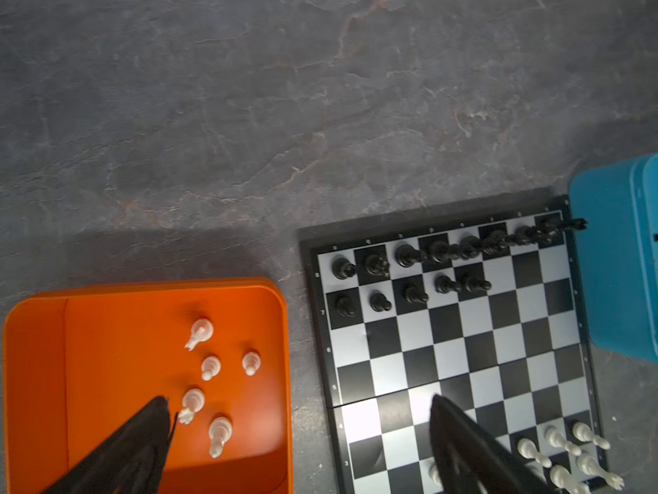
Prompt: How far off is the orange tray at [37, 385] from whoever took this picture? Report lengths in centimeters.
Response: Looks like 17.7 cm.

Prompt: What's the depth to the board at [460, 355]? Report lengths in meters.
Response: Estimated at 0.275 m.

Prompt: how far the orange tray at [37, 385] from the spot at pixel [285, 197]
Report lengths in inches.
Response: Around 9.1 in, point to point.

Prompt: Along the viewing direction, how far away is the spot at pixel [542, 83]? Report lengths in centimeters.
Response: Maybe 32.5 cm.

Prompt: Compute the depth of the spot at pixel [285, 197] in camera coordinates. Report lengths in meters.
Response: It's roughly 0.257 m from the lens.

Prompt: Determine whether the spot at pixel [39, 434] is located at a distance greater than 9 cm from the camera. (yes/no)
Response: Yes

